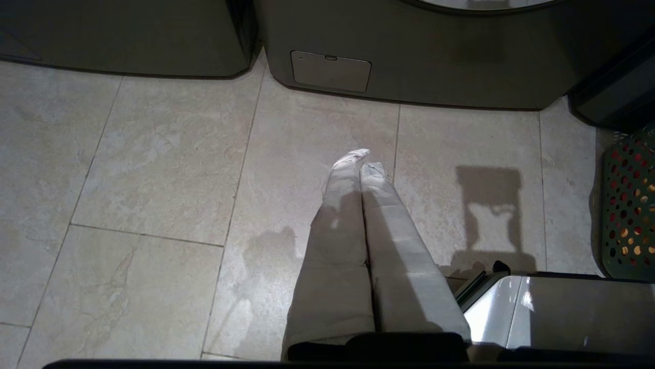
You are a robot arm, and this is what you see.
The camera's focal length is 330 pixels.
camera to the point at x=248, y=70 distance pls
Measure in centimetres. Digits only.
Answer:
80
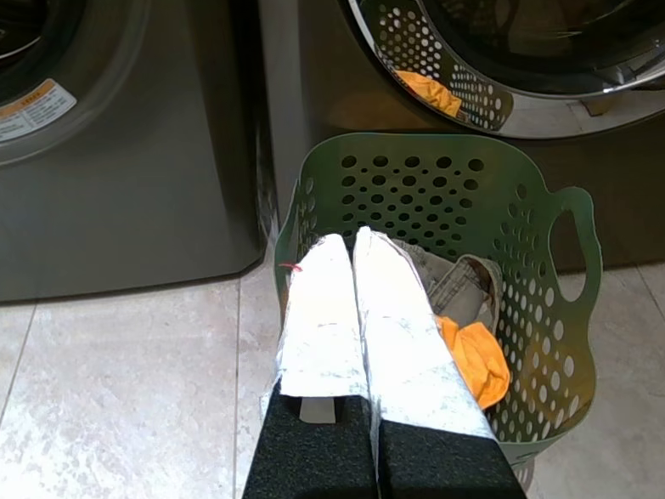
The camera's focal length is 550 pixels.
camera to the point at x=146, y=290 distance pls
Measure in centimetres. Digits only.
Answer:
88
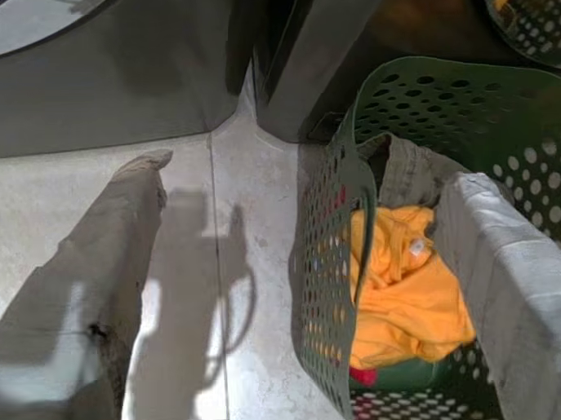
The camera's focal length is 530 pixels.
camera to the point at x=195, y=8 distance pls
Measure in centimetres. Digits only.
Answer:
45
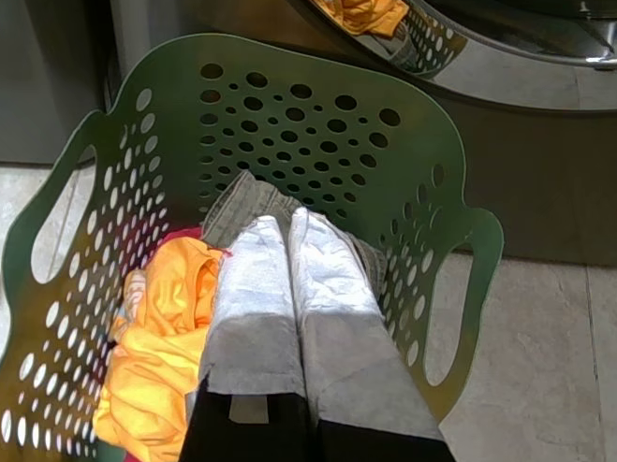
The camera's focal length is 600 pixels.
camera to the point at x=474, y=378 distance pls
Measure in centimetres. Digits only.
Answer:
72
